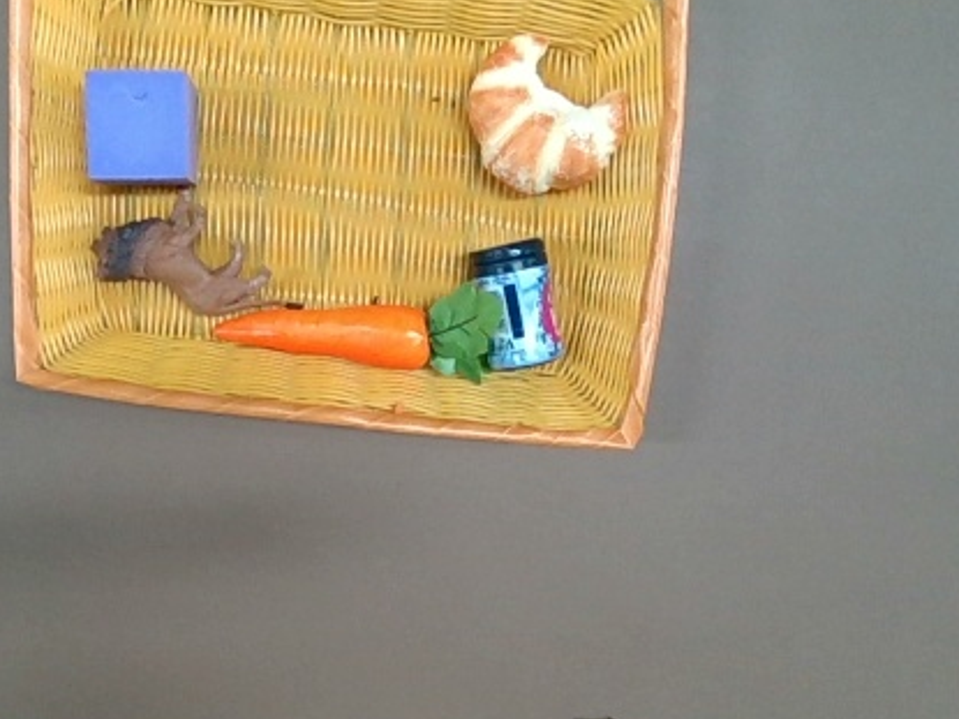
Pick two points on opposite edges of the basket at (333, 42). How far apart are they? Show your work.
Physical size ≈ 39.3 cm
Edges: (13, 141), (672, 210)
Size in pixels = √((672 - 13)² + (210 - 141)²) = 663 px
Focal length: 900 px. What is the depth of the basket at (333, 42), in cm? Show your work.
Depth = focal length · physical size / size in pixels = 900 · 39.3 / 663 = 53.3 cm
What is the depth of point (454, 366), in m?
0.584
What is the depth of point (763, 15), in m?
0.581
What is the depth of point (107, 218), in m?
0.588
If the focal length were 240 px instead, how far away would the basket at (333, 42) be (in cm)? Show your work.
Depth = focal length · physical size / size in pixels = 240 · 39.3 / 663 = 14.2 cm
